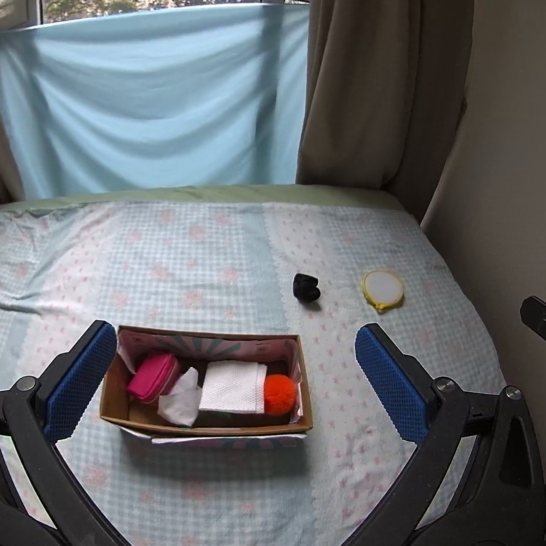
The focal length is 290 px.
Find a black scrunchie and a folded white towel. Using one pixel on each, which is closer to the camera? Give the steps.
Black scrunchie: pixel (305, 286), depth ~ 61.6 cm
Folded white towel: pixel (232, 387), depth ~ 43.4 cm
Depths: 43.4 < 61.6
Answer: folded white towel
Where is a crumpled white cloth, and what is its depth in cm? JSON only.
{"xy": [181, 398], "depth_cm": 40.9}
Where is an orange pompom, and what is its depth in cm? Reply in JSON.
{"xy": [280, 393], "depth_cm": 41.7}
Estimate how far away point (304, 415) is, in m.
0.369
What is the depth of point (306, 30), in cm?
79.3
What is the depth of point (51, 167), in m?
1.067
